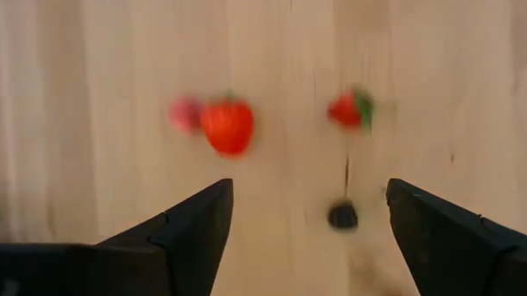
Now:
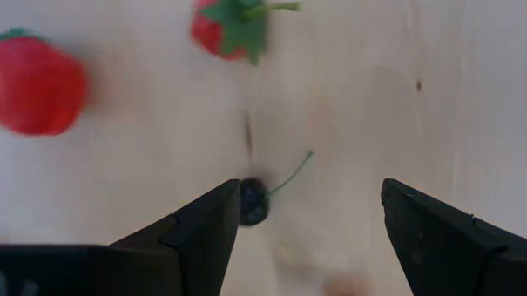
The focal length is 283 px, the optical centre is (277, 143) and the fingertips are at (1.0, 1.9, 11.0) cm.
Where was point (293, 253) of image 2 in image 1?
[363, 263]
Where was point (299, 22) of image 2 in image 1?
[389, 118]
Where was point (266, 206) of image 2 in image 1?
[356, 221]
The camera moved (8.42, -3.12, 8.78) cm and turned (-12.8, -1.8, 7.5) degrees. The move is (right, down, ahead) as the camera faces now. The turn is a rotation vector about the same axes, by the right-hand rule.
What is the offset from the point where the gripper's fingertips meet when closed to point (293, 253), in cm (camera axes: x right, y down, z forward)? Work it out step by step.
In image 1: (363, 263)
Lens distortion: small
With the camera's turn undone = (363, 263) rotated by (12.8, 1.8, -7.5) degrees = (377, 183)
Disparity in x = 377 − 293 = 84 px
Pixels from centre = 377 − 277 = 100 px
Depth = (focal length × move right − pixels from centre × move ahead) / disparity = (283 × 8.42 − 100 × 8.78) / 84 = (2382.86 − 878) / 84 = 1504.86 / 84 = 17.9 cm
Right of the camera = (x − centre x) × depth / focal length = (293 − 277) × 17.9 / 283 = 1.0 cm
Down from the camera = (y − centre y) × depth / focal length = (253 − 143) × 17.9 / 283 = 7.0 cm
Offset = (right, down, depth) − fingertips = (1.0, 7.0, 17.9) − (1.0, 1.9, 11.0) = (0.0, 5.1, 6.9) cm
Between the fingers? no
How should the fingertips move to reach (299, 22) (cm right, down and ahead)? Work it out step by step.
In image 1: (389, 118)
Lens distortion: small
With the camera's turn undone = (389, 118) rotated by (12.8, 1.8, -7.5) degrees = (397, 35)
Disparity in x = 397 − 299 = 98 px
Pixels from centre = 397 − 277 = 120 px
Depth = (focal length × move right − pixels from centre × move ahead) / disparity = (283 × 8.42 − 120 × 8.78) / 98 = (2382.86 − 1053.6) / 98 = 1329.26 / 98 = 13.6 cm
Right of the camera = (x − centre x) × depth / focal length = (299 − 277) × 13.6 / 283 = 1.1 cm
Down from the camera = (y − centre y) × depth / focal length = (22 − 143) × 13.6 / 283 = -5.8 cm
Offset = (right, down, depth) − fingertips = (1.1, -5.8, 13.6) − (1.0, 1.9, 11.0) = (0.1, -7.7, 2.6) cm
Between the fingers? no
